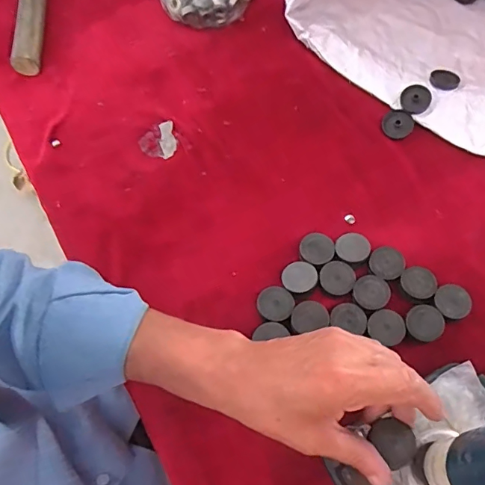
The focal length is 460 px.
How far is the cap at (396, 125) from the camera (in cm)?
50.5
